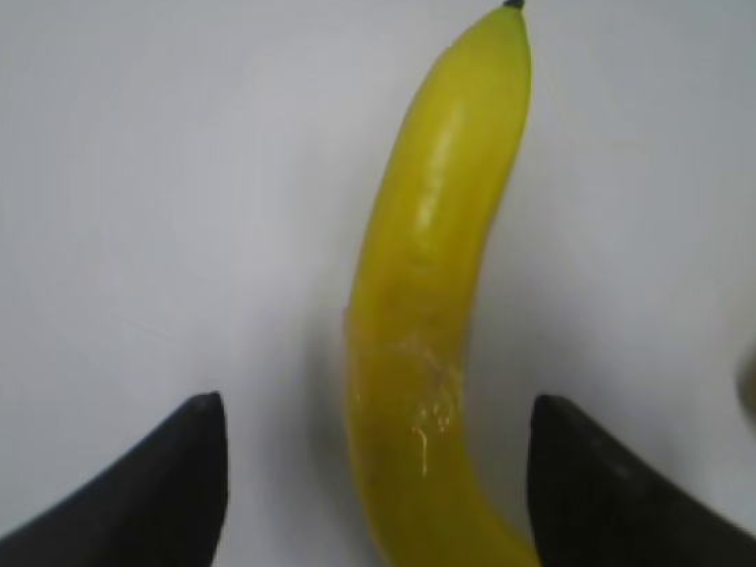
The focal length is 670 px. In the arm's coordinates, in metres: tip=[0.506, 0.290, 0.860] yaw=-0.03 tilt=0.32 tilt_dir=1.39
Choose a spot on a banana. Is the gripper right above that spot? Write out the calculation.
Banana: pixel (448, 548)
Spot straight below the gripper: (365, 405)
Offset right in the image ≈ 0.020 m
Offset up in the image ≈ -0.034 m
Image right, in the arm's axes = (cos(yaw), sin(yaw)) = (cos(-0.03), sin(-0.03)) = (1.000, -0.030)
Image up, in the arm's axes = (-sin(yaw), cos(yaw)) = (0.030, 1.000)
Move = offset right × image right + offset up × image up = 0.020 × (1.000, -0.030) + (-0.034) × (0.030, 1.000) = (0.019, -0.035) m
Target = tip + move = (0.506, 0.290) + (0.019, -0.035) = (0.525, 0.255) m
Length of the move = √(0.019² + (-0.035)²) = 0.040 m
Lined up (within 0.02 m)? 0.040 ≥ 0.02, so no
